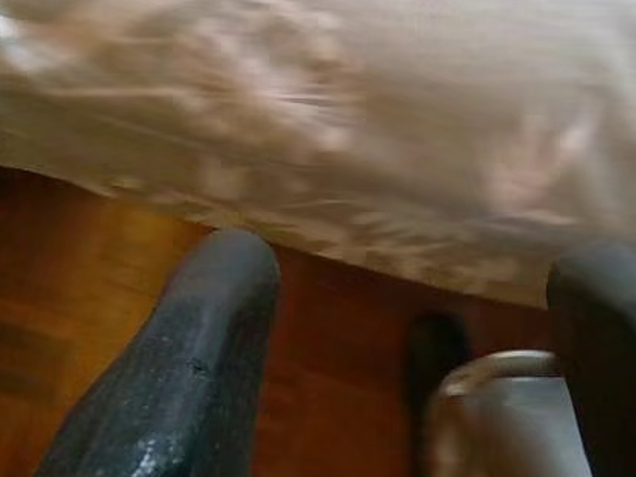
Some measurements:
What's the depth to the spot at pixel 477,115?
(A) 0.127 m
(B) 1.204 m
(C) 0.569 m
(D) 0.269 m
(D) 0.269 m
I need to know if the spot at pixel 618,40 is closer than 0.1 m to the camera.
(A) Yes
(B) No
(B) No
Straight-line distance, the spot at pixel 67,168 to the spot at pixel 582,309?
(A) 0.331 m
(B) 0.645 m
(A) 0.331 m
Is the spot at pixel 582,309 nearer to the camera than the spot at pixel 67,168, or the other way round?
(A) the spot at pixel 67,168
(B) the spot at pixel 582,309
(B) the spot at pixel 582,309
